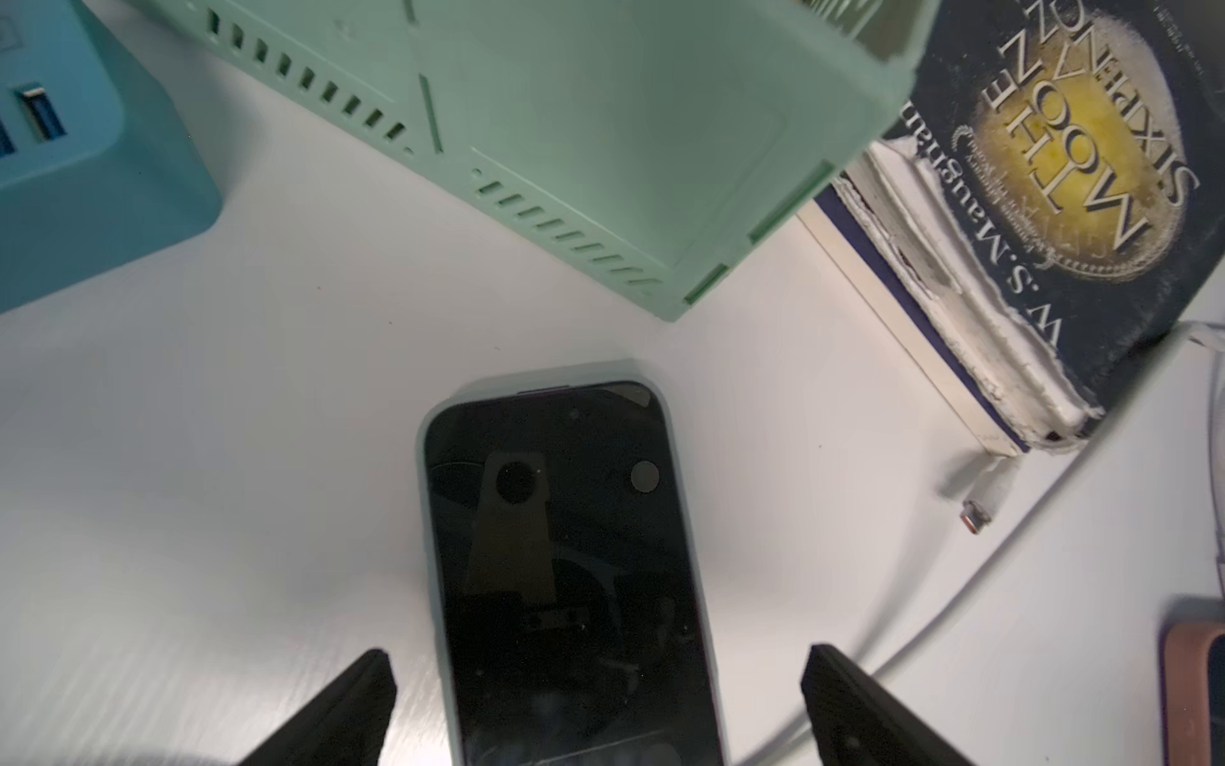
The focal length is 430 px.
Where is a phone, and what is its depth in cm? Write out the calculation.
Position in the image: (576, 645)
Edges: (436, 601), (695, 570)
Span in the image = sqrt((695 - 436)^2 + (601 - 570)^2) = 261 px
Actual span: about 7.4 cm
Depth = focal length * actual span / span in the image = 430 * 7.4 / 261 = 12.2 cm
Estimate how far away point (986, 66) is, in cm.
14.7
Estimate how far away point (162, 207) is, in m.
0.106
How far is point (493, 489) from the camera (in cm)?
12.1
